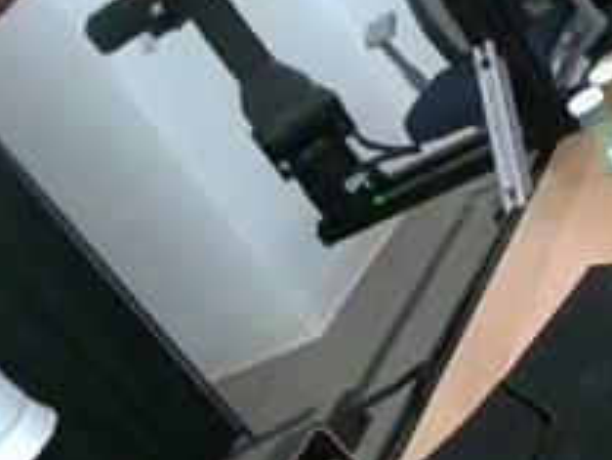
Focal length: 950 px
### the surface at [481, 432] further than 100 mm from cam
no

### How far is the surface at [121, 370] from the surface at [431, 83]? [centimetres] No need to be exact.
approx 117 cm

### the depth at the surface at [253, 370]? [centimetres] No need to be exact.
Looks like 338 cm.

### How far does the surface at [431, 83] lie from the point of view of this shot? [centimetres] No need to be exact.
283 cm.

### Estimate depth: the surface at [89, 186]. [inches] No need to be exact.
Looks like 120 in.

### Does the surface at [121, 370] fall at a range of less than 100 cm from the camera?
no

